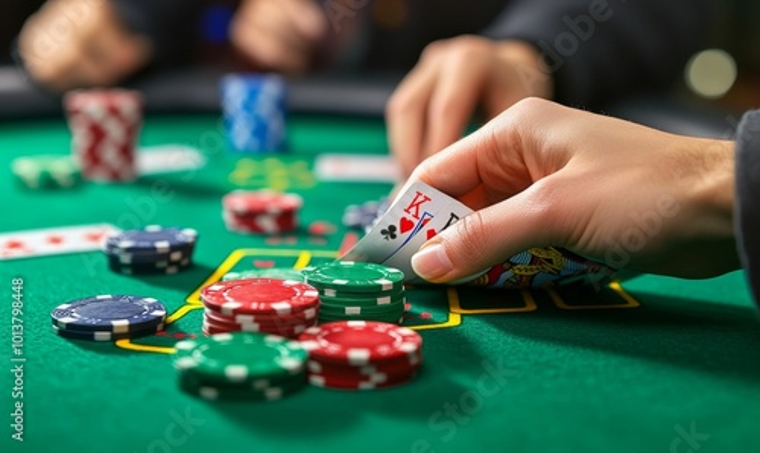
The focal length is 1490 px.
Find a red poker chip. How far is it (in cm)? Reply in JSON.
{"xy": [361, 342], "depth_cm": 46.4}
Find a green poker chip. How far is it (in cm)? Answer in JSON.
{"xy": [240, 357], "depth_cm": 44.9}
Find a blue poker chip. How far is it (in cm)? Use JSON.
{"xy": [110, 313], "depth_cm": 50.3}
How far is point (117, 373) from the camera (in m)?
0.462
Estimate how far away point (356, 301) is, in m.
0.510
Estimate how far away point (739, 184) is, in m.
0.478
